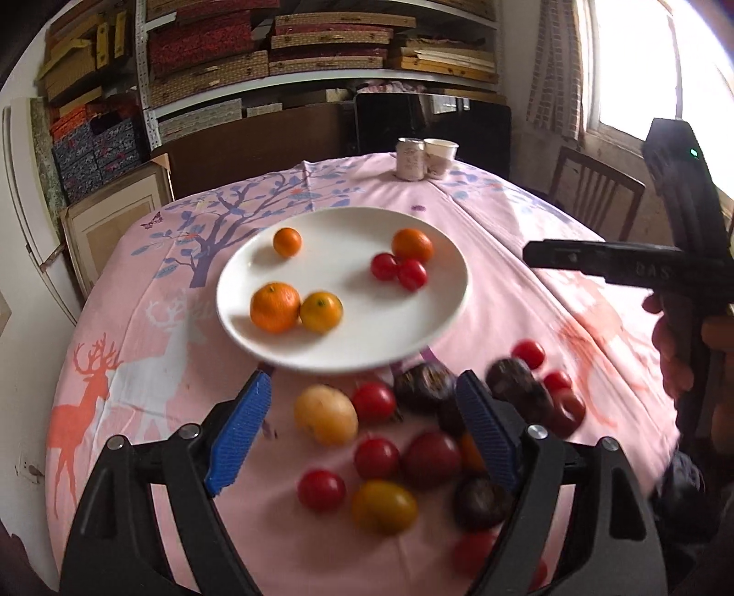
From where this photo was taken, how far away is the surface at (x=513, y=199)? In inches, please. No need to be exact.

Depth: 19 in.

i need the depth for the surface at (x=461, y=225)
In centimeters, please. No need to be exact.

Its depth is about 41 cm.

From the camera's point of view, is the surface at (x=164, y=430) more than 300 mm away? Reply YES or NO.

NO

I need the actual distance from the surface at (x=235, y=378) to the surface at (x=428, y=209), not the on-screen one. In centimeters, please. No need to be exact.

About 39 cm apart.

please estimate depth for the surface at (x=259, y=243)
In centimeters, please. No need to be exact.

It's about 33 cm away.

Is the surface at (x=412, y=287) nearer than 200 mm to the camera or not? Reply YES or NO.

NO

